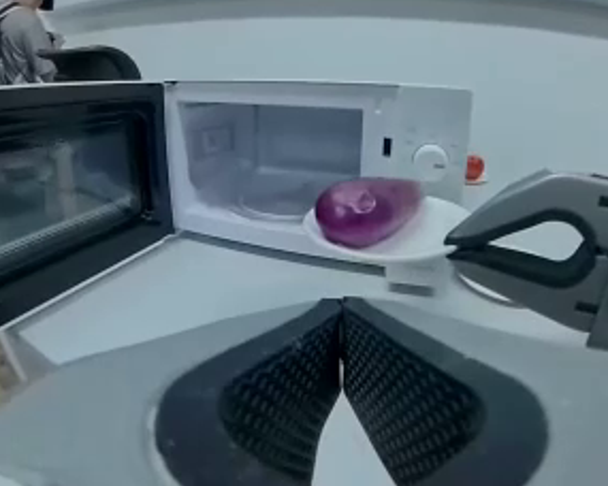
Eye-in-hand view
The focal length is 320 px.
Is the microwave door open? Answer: Yes, it's open.
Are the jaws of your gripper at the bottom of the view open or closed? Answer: Closed at the tips.
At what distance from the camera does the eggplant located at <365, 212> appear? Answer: I'd say 20.1 cm.
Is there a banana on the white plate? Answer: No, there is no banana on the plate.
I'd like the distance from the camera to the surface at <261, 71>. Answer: Looks like 144.1 cm.
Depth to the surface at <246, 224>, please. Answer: The surface at <246, 224> sits about 49.2 cm away.
